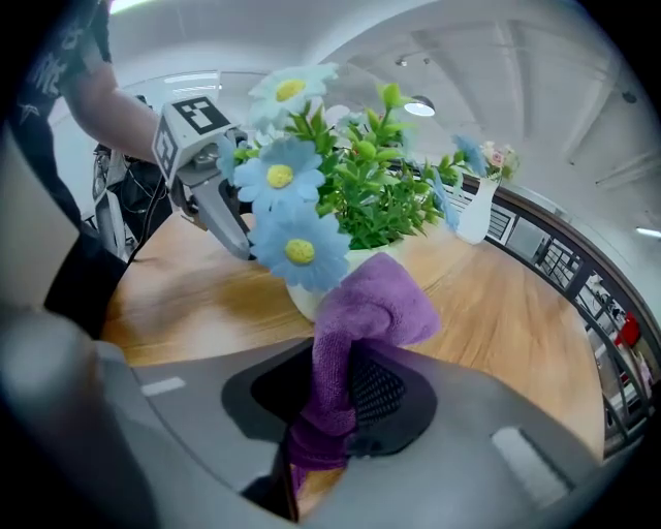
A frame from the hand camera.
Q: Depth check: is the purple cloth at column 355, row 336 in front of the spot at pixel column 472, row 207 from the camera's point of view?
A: yes
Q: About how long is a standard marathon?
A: About 42.2 kilometres
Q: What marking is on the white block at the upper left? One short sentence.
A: It has black-and-white square markers on its faces.
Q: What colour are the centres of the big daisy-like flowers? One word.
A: Yellow
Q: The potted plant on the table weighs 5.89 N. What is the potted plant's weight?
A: 5.89 N
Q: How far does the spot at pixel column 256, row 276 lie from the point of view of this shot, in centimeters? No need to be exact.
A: approx. 19 centimeters
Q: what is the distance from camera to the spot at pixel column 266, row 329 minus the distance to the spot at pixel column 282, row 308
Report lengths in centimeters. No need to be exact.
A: approx. -2 centimeters
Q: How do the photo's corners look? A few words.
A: Dark, almost black
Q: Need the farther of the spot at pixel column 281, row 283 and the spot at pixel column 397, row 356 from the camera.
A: the spot at pixel column 281, row 283
